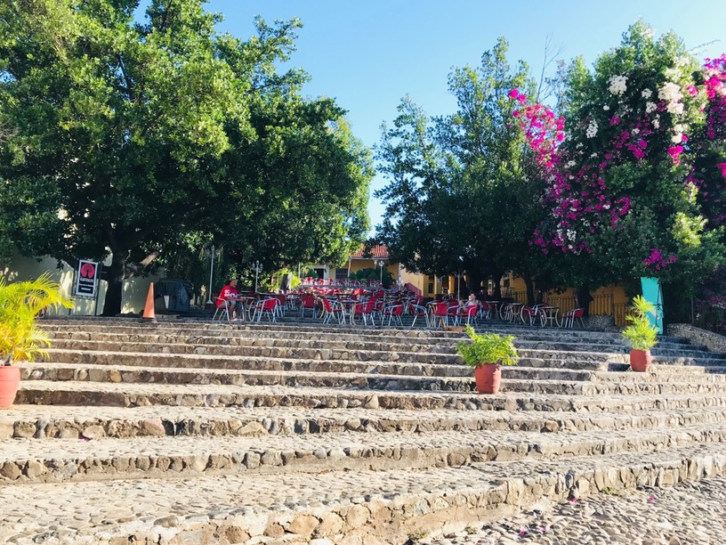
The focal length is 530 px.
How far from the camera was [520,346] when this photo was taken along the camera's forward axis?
949 cm

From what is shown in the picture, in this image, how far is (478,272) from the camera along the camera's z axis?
19757 millimetres

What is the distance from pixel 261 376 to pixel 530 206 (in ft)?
39.3

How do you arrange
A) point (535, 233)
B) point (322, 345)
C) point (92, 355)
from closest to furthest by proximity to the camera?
point (92, 355), point (322, 345), point (535, 233)

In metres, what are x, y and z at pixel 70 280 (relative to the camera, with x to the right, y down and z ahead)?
(-8.59, 0.22, 15.62)

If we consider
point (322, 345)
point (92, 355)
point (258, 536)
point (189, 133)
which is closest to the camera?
point (258, 536)

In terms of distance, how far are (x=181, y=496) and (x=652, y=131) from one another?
514 inches

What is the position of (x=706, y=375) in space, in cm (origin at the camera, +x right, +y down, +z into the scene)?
(598, 179, 936)

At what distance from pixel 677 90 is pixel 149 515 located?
13227 mm

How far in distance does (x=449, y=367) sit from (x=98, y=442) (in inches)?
186

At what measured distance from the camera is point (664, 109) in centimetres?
1210

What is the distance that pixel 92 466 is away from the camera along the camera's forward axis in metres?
3.71

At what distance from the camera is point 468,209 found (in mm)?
16739

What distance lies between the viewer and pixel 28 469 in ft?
11.8

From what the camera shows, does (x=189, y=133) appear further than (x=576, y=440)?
Yes

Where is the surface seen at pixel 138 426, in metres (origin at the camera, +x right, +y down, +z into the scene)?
(-1.92, 1.31, 4.57)

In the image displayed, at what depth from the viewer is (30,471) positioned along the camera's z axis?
3596mm

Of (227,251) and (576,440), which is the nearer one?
(576,440)

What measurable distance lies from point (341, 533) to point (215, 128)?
32.9 ft

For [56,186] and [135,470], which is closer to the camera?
[135,470]

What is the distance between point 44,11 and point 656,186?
13936 mm

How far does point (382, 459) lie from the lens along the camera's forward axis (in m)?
4.38

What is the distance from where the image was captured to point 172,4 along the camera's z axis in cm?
1333
